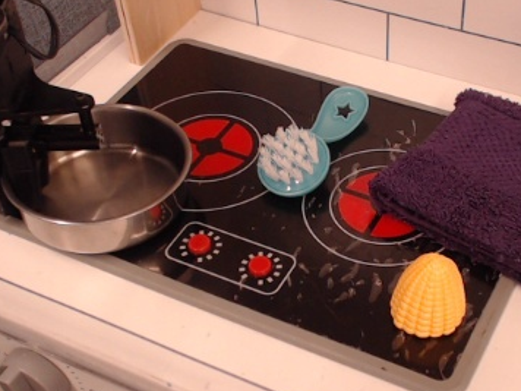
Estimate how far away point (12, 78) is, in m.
0.442
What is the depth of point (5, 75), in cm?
43.3
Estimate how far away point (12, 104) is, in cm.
44.1
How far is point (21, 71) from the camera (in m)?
0.454
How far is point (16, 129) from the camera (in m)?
0.461
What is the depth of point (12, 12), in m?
0.444
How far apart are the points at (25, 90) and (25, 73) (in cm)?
1.0
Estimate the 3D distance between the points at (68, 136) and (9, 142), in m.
0.031
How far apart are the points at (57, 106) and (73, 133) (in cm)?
1.8
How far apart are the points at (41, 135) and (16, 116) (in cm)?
1.9
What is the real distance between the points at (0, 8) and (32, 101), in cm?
4.7
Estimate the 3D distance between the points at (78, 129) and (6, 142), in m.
0.037
